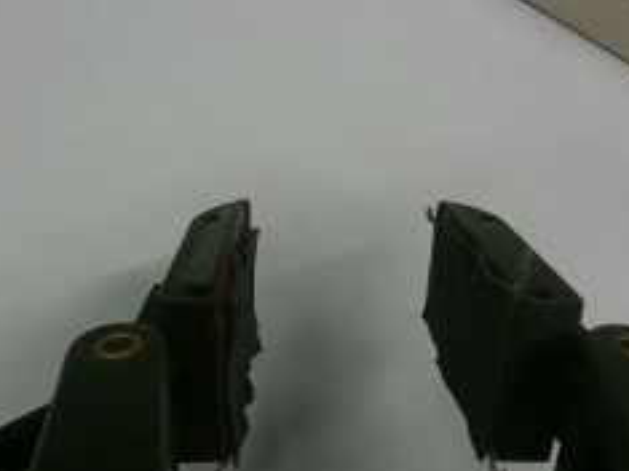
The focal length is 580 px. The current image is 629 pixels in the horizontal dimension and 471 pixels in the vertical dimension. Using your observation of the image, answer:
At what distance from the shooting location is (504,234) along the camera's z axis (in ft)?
0.299

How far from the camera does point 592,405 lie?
0.067 meters

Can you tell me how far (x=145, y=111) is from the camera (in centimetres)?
15.7

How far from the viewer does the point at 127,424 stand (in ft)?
0.189

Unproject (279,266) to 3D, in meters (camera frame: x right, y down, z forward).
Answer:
(-0.008, 0.007, 0.138)

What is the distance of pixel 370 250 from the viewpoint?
14.2 cm

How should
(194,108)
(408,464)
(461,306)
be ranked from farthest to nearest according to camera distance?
(194,108) > (408,464) > (461,306)

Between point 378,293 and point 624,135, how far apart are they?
9.0 centimetres

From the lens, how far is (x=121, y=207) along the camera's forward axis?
142 mm

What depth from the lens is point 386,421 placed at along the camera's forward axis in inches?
4.80

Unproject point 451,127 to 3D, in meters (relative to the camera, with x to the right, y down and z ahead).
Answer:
(0.038, -0.030, 0.164)

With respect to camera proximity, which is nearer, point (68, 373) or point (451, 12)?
point (68, 373)

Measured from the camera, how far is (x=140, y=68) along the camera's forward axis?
0.541ft

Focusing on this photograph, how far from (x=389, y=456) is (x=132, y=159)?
95 millimetres

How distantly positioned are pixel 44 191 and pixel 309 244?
0.067 metres

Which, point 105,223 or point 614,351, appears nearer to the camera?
point 614,351

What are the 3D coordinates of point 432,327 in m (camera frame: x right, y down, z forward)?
(0.020, 0.016, 0.101)

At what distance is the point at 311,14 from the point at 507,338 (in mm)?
137

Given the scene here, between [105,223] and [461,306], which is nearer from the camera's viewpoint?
[461,306]

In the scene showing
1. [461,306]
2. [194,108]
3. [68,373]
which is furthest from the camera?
[194,108]

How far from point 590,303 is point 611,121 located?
6.1 centimetres

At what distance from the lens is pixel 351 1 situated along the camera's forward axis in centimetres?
18.6
